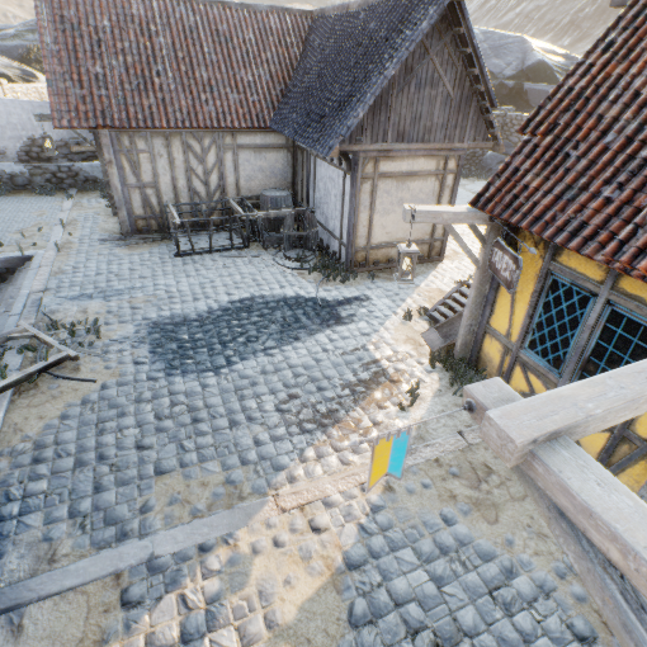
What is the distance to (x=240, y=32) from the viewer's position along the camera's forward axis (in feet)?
40.6

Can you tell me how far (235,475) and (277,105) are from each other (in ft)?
35.4

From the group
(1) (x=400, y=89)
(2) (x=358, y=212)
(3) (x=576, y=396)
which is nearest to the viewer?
(3) (x=576, y=396)

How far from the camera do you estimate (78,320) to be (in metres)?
8.27

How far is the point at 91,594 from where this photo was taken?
13.6 feet

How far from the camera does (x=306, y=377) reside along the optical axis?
704cm

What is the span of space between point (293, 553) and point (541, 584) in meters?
2.68

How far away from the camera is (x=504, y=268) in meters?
5.45

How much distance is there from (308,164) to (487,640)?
11.3 m

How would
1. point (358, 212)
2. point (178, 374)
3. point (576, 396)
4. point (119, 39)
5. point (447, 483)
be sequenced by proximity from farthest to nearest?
point (119, 39), point (358, 212), point (178, 374), point (447, 483), point (576, 396)

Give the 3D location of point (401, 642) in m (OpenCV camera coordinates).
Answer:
(0.75, 3.02, 3.82)

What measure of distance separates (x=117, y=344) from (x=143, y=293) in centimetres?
198

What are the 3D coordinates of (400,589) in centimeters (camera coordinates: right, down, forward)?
(81, 277, 421)

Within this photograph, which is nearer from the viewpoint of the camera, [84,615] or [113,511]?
[84,615]

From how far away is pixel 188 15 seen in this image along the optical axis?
11.9 m

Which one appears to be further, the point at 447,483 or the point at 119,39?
the point at 119,39

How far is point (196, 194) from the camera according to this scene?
1216cm

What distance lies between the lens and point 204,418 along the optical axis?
6178mm

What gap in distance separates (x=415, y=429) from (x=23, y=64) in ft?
105

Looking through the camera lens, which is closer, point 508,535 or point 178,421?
point 508,535

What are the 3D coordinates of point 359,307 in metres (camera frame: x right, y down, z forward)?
(0.83, -0.36, 9.14)

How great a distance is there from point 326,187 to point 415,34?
409cm

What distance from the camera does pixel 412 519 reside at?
16.0ft
